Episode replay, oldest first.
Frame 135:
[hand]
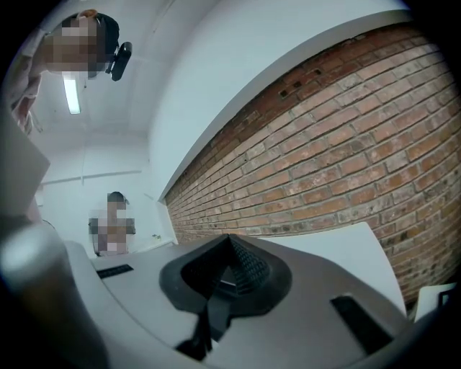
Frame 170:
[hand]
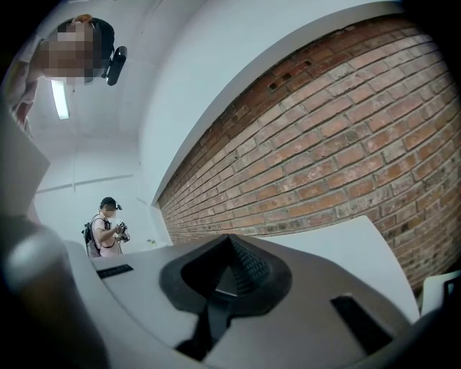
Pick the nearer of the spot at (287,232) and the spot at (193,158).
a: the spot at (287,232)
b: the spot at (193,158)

a

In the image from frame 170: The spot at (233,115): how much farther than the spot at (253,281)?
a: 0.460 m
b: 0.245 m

a

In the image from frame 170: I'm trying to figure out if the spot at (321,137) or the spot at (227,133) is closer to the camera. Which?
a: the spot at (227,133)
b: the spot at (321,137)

b

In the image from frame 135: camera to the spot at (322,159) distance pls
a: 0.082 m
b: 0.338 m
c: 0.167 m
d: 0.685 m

b

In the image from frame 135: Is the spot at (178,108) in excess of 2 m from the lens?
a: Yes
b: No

b

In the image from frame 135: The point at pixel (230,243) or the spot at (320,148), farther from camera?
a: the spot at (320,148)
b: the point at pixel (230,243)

a

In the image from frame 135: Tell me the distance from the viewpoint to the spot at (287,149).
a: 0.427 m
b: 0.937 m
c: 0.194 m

a

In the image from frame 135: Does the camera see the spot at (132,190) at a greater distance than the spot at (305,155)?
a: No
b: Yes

b

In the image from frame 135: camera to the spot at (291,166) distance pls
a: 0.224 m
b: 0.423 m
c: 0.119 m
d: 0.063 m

b

